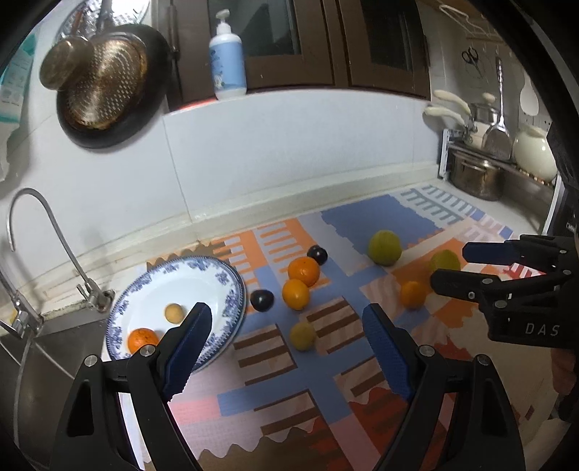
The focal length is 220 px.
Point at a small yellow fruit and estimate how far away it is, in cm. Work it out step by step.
Pixel: (303, 335)
Edge pixels: (290, 343), (315, 330)
Apparent size = √((315 − 290)² + (343 − 330)²) = 28 px
Actual size ≈ 2.7 cm
Distance = focal length × actual size / apparent size = 220 × 2.7 / 28 = 21.2 cm
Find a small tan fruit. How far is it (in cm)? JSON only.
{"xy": [172, 313], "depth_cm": 23.8}
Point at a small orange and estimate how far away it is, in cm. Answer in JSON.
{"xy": [412, 294], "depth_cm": 21.9}
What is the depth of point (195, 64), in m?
0.29
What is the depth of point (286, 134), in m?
0.38
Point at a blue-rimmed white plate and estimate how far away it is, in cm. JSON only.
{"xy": [217, 279], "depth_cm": 30.2}
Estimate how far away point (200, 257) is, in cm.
34.1
